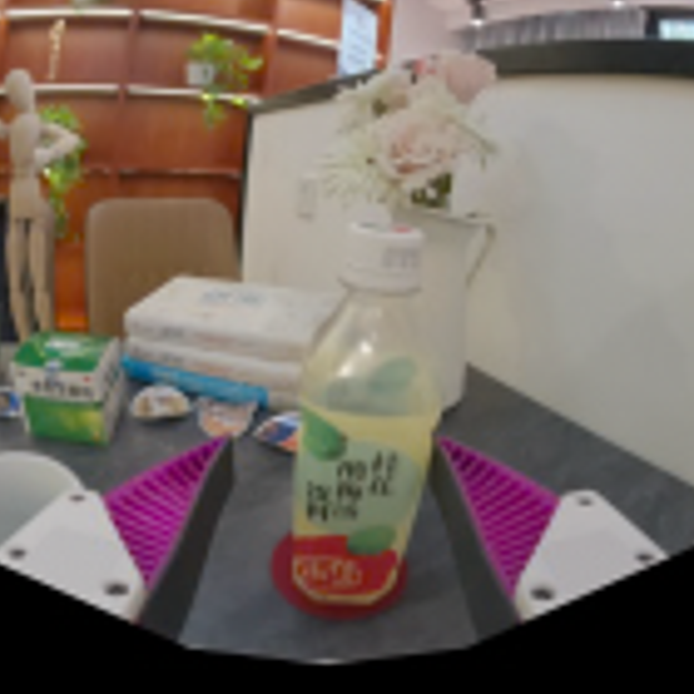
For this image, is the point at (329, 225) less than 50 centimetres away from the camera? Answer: no
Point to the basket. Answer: not in this picture
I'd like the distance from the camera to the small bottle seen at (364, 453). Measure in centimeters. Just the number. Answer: 15.8
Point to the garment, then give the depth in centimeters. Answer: not found
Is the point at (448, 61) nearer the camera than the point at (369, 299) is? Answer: no
